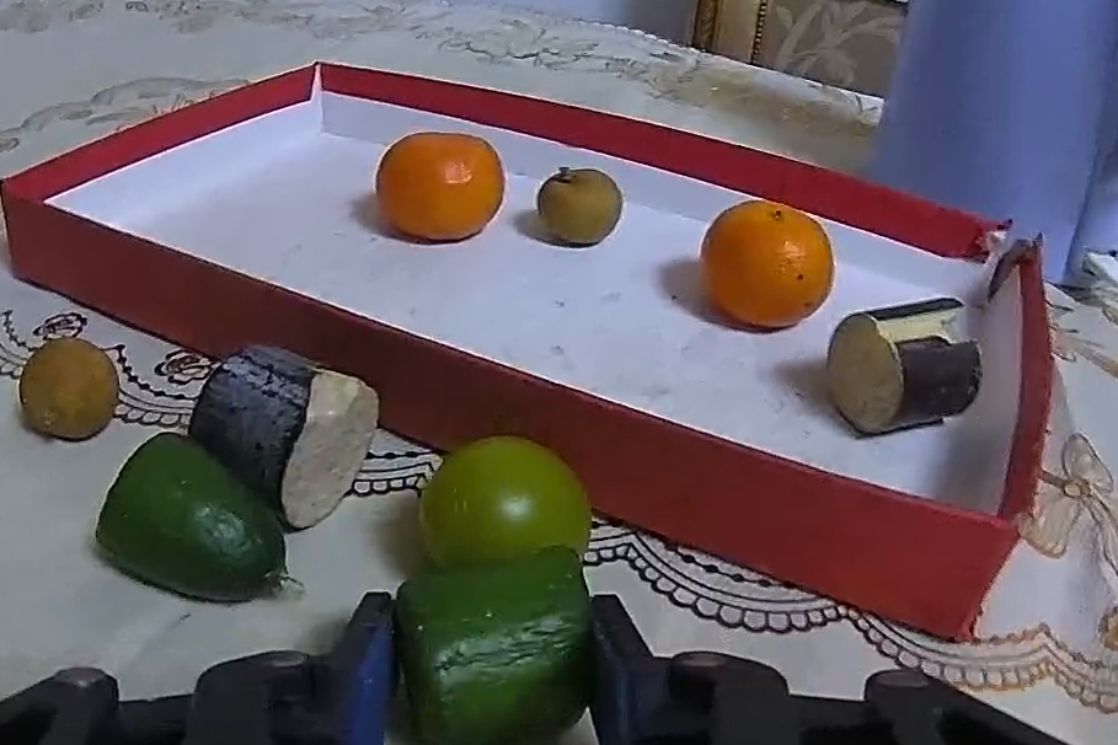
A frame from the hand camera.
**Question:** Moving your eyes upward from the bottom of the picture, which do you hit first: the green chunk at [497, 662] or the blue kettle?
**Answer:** the green chunk

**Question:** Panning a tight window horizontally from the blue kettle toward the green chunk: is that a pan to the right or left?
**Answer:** left

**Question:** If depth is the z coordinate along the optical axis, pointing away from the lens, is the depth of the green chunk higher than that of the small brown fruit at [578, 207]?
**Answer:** no

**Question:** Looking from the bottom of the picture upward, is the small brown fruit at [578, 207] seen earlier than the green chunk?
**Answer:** no

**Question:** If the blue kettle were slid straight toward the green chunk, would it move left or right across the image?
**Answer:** left

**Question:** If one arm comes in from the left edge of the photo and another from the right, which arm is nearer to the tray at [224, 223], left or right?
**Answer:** left

